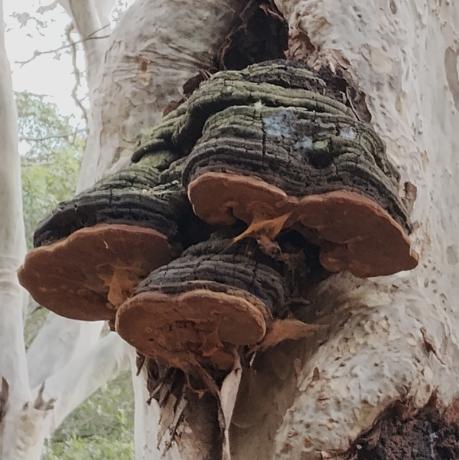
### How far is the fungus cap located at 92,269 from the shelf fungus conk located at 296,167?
24.0 cm

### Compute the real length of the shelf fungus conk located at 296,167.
27.2 cm

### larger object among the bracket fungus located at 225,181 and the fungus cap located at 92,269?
The bracket fungus

